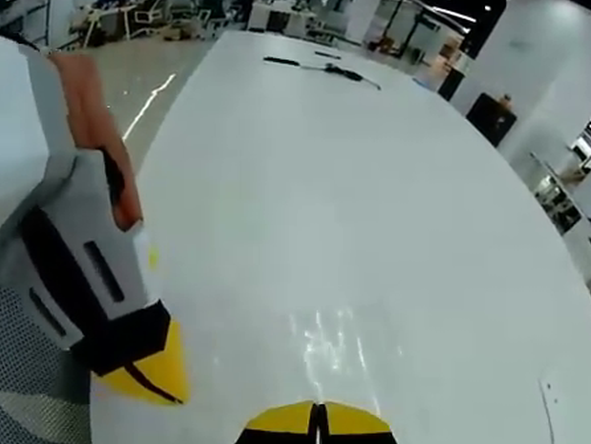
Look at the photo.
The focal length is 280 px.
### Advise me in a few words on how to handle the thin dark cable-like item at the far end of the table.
Lift it gently, without tugging.

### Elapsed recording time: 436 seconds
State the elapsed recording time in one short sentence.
The elapsed recording time is 436 seconds.

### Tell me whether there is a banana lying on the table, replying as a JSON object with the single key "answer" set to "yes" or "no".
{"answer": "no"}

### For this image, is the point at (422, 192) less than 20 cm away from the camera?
No

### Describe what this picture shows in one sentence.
A long white table stretches away into a bright indoor workspace, with yellow and black gripper tips at the bottom, a hand holding a grey device with a yellow tip on the left, and a few dark items at the far end.

